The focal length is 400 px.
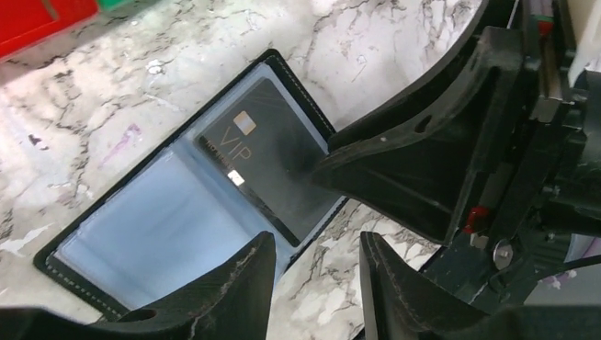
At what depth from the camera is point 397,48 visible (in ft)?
0.927

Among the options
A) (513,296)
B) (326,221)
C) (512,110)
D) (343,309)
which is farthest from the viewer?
(513,296)

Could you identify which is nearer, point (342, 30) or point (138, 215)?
point (138, 215)

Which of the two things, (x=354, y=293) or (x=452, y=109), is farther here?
(x=354, y=293)

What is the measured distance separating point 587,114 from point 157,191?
7.37 inches

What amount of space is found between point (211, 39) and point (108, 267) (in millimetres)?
125

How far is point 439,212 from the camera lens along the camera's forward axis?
0.607 feet

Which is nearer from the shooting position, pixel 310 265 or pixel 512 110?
pixel 512 110

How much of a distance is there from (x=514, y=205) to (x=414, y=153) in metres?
0.047

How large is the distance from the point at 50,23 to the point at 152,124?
2.42 inches

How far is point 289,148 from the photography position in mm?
232

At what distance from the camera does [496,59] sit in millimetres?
123

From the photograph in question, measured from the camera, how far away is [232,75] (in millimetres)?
224

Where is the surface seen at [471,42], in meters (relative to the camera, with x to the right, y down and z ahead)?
(0.073, -0.054, 0.165)

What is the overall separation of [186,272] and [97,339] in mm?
174

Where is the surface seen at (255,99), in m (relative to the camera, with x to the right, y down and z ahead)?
(-0.023, -0.038, 0.221)

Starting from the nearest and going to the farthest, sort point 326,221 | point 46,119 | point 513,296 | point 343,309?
point 46,119 → point 326,221 → point 343,309 → point 513,296

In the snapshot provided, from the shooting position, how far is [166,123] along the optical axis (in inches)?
8.21

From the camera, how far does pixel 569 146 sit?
135mm

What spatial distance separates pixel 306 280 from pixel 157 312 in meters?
0.188

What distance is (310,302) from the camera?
0.258m

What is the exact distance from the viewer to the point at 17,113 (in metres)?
0.180

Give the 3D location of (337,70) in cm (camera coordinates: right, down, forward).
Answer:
(2.5, -6.4, 25.8)
